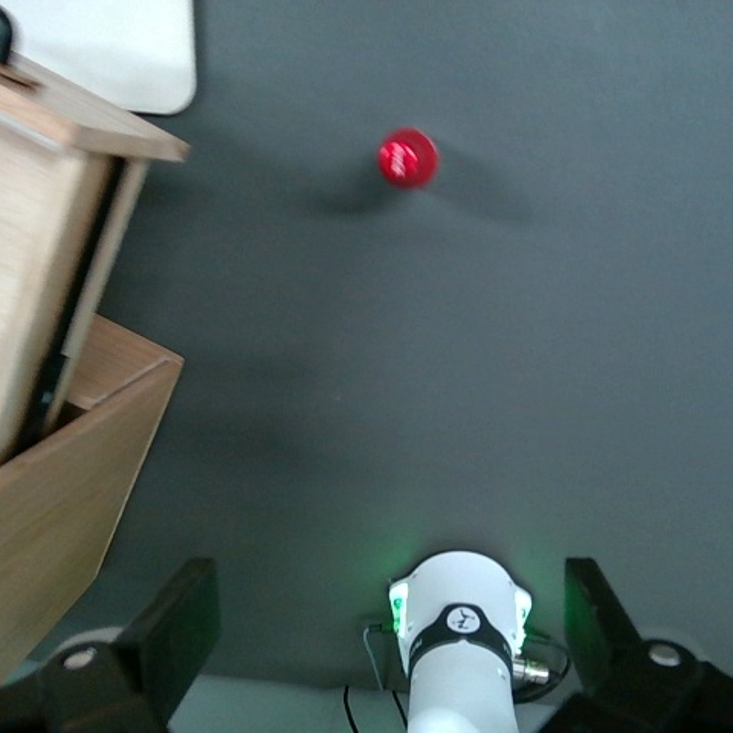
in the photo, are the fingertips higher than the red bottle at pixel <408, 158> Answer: no
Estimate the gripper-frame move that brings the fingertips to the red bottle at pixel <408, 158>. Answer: left by 2 millimeters, then up by 172 millimeters, then forward by 312 millimeters
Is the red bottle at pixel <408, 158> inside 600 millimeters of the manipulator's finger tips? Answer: yes
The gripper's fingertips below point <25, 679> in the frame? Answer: no
